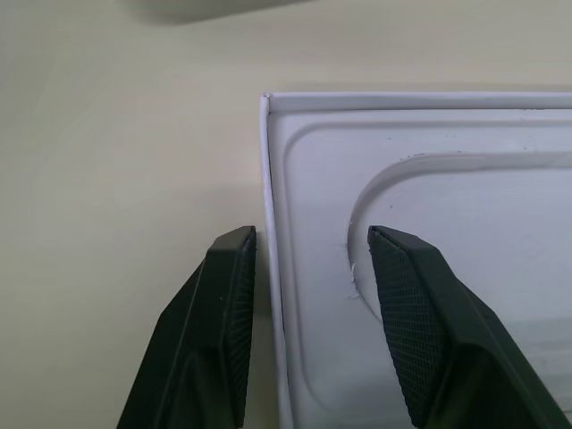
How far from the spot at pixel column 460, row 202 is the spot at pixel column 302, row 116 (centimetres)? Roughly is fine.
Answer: That's roughly 6 cm.
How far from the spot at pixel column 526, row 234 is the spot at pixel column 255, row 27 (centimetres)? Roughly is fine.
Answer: That's roughly 12 cm.
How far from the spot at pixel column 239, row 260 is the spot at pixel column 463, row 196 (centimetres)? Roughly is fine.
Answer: That's roughly 8 cm.
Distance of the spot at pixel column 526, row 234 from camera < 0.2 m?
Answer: Yep
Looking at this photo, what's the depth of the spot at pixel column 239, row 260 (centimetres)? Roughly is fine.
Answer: About 8 cm.
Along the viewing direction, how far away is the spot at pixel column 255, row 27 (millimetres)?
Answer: I'd estimate 122 mm.
